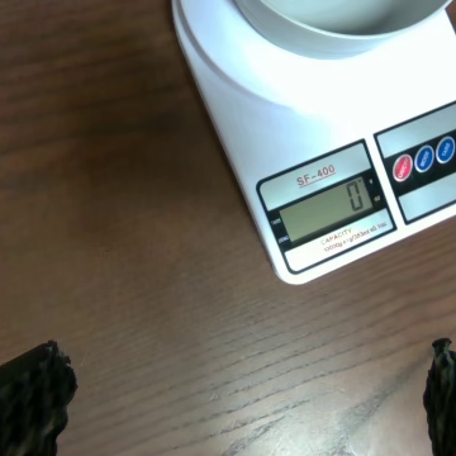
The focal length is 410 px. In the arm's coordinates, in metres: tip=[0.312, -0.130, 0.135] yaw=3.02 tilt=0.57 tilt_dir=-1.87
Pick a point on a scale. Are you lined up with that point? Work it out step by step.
Scale: pixel (357, 133)
Spot straight below the gripper: (221, 312)
Error right in the picture ≈ 0.072 m
Error up in the picture ≈ 0.101 m
Picture right, in the arm's axes = (cos(yaw), sin(yaw)) = (cos(3.02), sin(3.02)) = (-0.993, 0.121)
Picture up, in the arm's axes = (-sin(yaw), cos(yaw)) = (-0.121, -0.993)
Move = error right × picture right + error up × picture up = 0.072 × (-0.993, 0.121) + 0.101 × (-0.121, -0.993) = (-0.084, -0.092) m
Target = tip + move = (0.312, -0.130) + (-0.084, -0.092) = (0.228, -0.222) m
Distance to move = √((-0.084)² + (-0.092)²) = 0.125 m
Lined up (within 0.02 m)? 0.125 ≥ 0.02, so no
